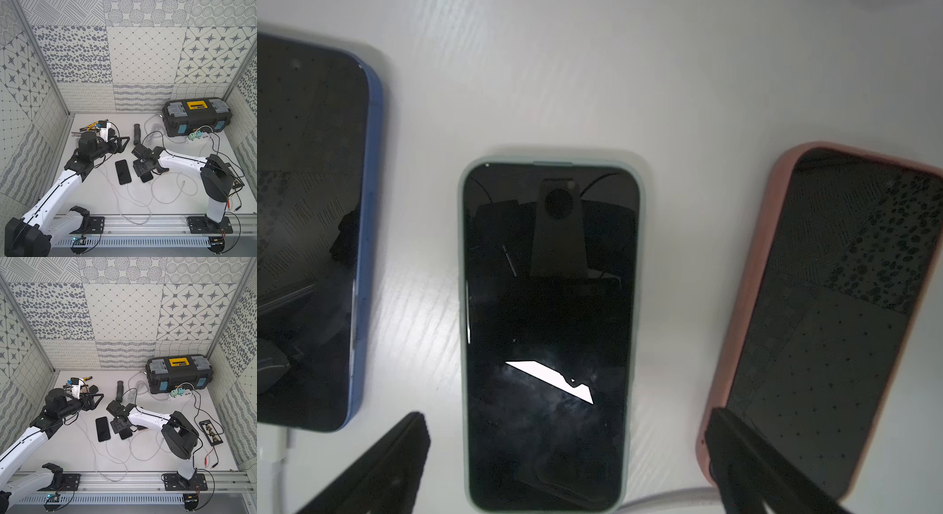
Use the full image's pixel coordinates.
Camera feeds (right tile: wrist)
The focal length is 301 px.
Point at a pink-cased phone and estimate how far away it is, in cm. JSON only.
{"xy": [836, 319], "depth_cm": 13.1}
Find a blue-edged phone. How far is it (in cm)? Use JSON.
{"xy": [269, 226], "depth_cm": 12.0}
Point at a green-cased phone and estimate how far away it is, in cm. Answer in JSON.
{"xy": [548, 337], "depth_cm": 12.9}
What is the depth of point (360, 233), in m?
0.122
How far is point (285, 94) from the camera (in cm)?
11.3
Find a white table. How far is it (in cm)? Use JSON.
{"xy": [603, 87], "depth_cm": 12.6}
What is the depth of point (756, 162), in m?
0.132
